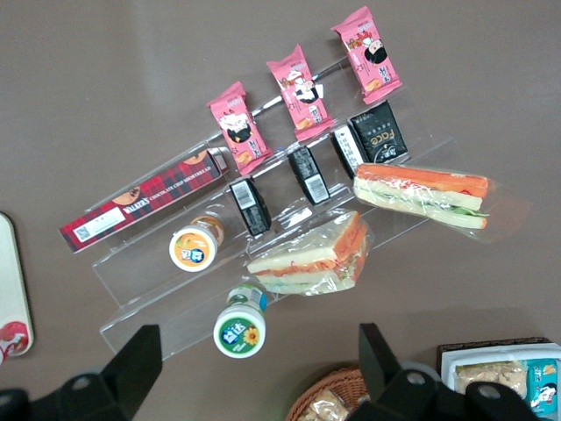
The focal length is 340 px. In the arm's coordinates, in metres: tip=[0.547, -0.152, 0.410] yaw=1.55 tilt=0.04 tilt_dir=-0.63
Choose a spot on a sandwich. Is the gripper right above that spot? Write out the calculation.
Sandwich: at (449, 197)
Spot straight below the gripper: (285, 203)
Offset right in the picture ≈ 0.167 m
Offset up in the picture ≈ 0.033 m
Picture right, in the arm's axes = (cos(yaw), sin(yaw)) = (cos(1.55), sin(1.55)) = (0.021, 1.000)
Picture up, in the arm's axes = (-sin(yaw), cos(yaw)) = (-1.000, 0.021)
Move = offset right × picture right + offset up × picture up = 0.167 × (0.021, 1.000) + 0.033 × (-1.000, 0.021) = (-0.029, 0.168) m
New position = tip + move = (0.547, -0.152) + (-0.029, 0.168) = (0.518, 0.016) m
Length of the move = √((-0.029)² + 0.168²) = 0.170 m
Lined up (within 0.02 m)? 0.170 ≥ 0.02, so no
